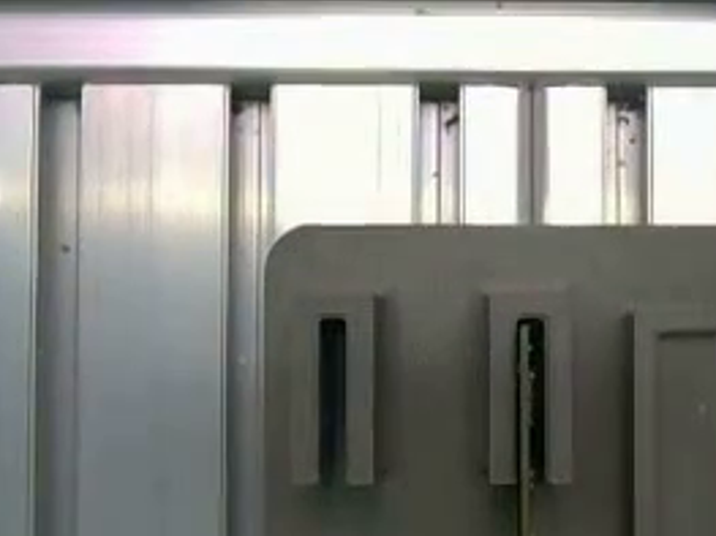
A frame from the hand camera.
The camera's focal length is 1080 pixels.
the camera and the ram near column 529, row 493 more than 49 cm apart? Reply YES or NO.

NO

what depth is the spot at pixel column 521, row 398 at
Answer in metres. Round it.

About 0.19 m from the camera.

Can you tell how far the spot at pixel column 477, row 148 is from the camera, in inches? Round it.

Around 9 in.

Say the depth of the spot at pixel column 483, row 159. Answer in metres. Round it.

It's 0.23 m away.

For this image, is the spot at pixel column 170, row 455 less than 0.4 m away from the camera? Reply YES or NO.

YES

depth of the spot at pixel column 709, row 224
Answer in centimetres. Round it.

Roughly 21 cm from the viewpoint.

